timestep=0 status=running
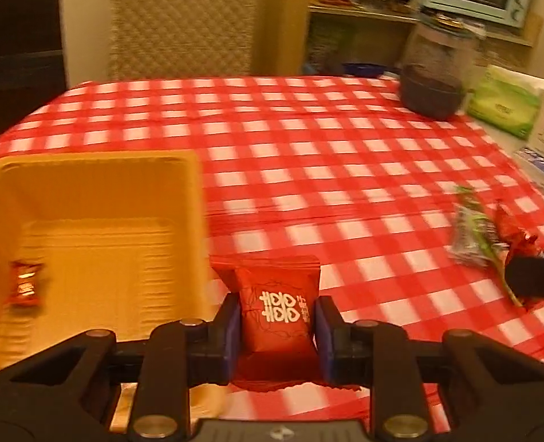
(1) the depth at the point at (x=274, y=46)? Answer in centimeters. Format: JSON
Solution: {"result_cm": 135.9}
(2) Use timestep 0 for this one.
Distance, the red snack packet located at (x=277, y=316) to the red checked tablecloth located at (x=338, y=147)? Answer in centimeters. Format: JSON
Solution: {"result_cm": 47.0}
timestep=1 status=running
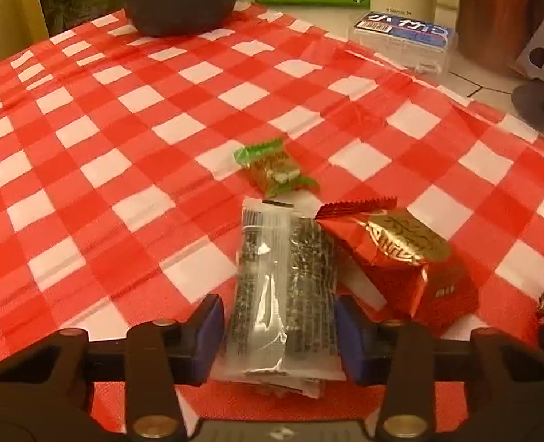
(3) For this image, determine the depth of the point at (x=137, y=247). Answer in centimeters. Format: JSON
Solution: {"result_cm": 20.4}
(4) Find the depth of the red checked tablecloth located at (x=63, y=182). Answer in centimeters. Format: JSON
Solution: {"result_cm": 24.4}
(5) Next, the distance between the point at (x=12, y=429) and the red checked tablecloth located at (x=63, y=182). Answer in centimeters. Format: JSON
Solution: {"result_cm": 21.7}
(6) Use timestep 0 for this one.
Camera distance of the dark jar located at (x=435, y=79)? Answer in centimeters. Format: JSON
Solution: {"result_cm": 64.8}
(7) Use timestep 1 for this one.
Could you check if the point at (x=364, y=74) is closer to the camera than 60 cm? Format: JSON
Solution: {"result": true}
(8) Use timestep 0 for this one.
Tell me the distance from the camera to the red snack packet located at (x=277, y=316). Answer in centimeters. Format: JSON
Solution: {"result_cm": 14.1}
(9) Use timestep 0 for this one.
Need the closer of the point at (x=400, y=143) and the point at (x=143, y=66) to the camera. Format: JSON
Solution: {"result": "point at (x=400, y=143)"}
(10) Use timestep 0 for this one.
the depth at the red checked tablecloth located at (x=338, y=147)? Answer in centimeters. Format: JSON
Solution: {"result_cm": 58.2}
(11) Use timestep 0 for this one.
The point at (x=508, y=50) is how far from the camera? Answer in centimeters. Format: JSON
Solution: {"result_cm": 132.6}
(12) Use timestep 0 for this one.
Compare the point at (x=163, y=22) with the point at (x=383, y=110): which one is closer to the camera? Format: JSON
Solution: {"result": "point at (x=383, y=110)"}
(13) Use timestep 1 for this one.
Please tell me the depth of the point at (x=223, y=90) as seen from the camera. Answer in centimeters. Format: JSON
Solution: {"result_cm": 30.8}
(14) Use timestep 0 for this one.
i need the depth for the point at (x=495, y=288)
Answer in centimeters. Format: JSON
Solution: {"result_cm": 40.8}
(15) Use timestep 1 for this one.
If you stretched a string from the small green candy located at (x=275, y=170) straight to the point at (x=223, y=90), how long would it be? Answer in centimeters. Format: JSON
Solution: {"result_cm": 11.6}
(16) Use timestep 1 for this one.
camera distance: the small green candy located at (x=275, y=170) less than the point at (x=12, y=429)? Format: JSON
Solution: {"result": false}
